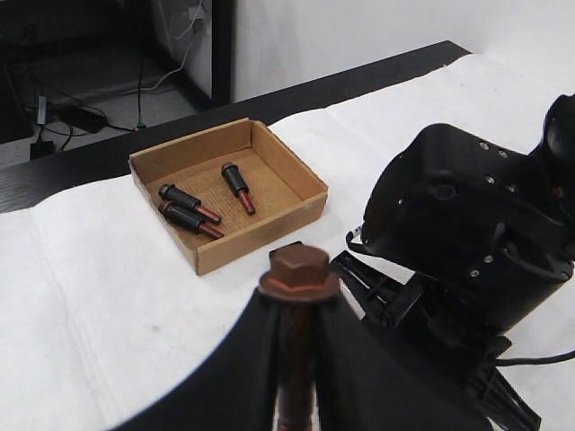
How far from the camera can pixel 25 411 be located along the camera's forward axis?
12.57 inches

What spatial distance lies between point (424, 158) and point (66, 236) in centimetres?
36.4

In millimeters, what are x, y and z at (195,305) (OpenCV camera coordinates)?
(-82, 97, 394)

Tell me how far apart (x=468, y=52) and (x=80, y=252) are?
705 mm

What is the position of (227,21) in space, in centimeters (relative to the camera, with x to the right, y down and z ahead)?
(-18.8, -54.1, 138.3)

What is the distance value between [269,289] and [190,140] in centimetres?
42.6

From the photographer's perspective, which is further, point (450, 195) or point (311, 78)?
point (311, 78)

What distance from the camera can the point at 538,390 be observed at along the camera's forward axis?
14.56 inches

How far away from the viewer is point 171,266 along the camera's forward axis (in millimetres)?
422

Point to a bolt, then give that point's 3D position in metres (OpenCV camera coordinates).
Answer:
[298,274], at (0.002, 0.018, 0.103)

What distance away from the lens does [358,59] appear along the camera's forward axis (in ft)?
3.33

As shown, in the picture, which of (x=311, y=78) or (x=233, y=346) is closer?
(x=233, y=346)

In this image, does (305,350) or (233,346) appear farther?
(305,350)

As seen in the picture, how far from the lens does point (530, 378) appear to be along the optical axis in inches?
14.84

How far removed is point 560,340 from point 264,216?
30.1 centimetres

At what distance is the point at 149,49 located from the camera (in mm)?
2010

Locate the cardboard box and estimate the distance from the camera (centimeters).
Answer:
(260, 242), 44.4 centimeters

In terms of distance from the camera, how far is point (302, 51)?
117.2cm

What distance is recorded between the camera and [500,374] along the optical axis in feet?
0.94
